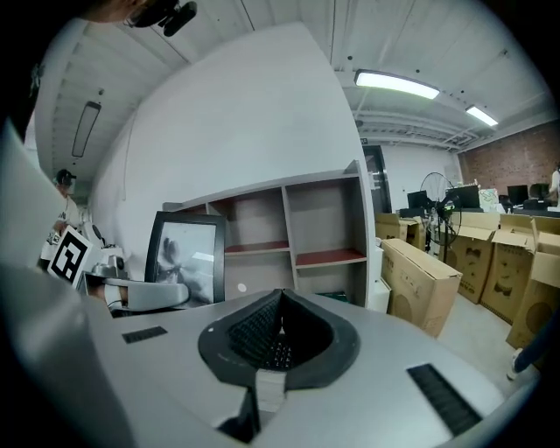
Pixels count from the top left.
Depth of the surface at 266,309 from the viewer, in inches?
About 3.2 in.
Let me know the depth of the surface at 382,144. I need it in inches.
About 103.8 in.
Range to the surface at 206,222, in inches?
About 7.4 in.
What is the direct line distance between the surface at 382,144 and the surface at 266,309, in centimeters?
About 425.9 cm.
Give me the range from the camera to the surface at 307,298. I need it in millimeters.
About 90 mm.
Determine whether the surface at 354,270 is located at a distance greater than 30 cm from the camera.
Yes.
